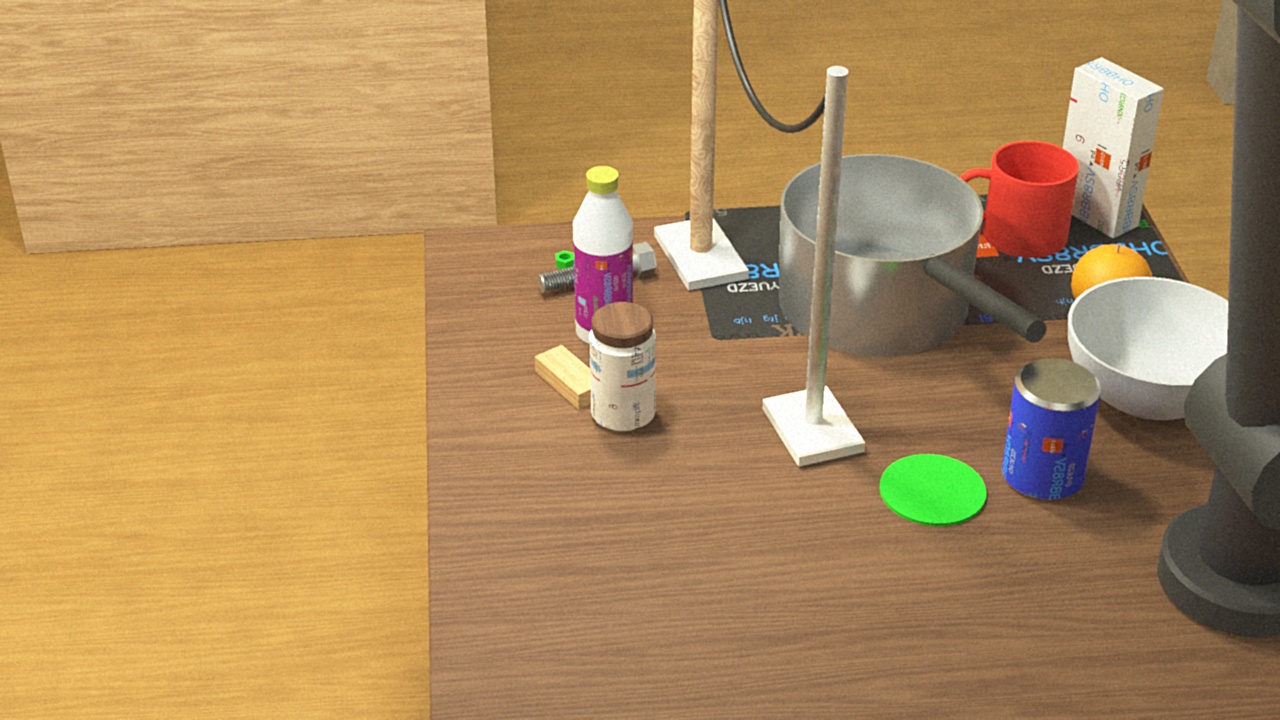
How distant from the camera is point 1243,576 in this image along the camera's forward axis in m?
1.560

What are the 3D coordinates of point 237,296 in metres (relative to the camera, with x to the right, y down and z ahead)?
(-0.655, -0.103, 3.083)

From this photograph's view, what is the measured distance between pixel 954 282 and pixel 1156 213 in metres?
1.639

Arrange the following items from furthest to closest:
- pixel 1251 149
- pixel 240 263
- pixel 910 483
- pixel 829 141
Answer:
pixel 240 263, pixel 910 483, pixel 829 141, pixel 1251 149

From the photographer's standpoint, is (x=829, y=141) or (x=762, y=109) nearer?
(x=829, y=141)

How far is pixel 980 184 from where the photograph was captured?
335.9 centimetres

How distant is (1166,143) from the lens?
136.74 inches

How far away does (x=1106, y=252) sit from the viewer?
6.206 feet

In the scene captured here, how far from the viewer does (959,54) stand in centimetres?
375.1

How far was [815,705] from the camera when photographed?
150.4 centimetres

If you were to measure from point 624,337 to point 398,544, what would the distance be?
98.9 centimetres

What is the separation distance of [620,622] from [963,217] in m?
0.613

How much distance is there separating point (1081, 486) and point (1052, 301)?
0.298m

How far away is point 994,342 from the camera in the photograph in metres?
1.893

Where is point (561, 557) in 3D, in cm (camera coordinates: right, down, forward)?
(-6.8, 17.1, 164.2)

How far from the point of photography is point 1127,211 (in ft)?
6.673

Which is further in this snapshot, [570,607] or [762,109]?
[762,109]
